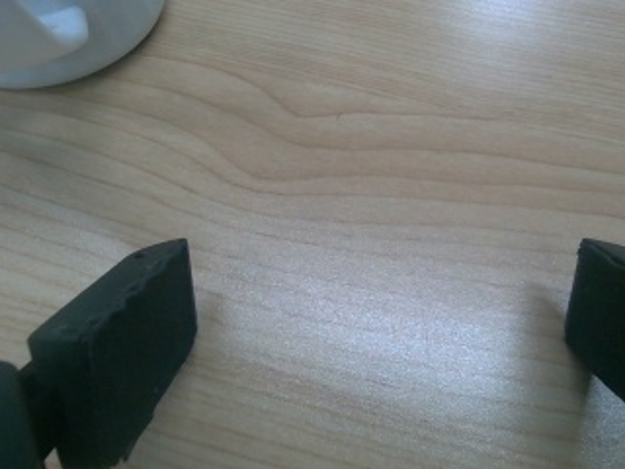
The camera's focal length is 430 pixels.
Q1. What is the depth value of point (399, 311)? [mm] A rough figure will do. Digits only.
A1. 103

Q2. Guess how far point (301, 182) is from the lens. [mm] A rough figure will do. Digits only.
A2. 121

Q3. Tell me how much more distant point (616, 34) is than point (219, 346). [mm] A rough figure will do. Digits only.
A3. 38

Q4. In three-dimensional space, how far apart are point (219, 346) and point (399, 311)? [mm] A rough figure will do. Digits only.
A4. 44

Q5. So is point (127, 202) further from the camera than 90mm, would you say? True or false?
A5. True.

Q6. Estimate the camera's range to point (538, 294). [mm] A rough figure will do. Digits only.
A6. 103

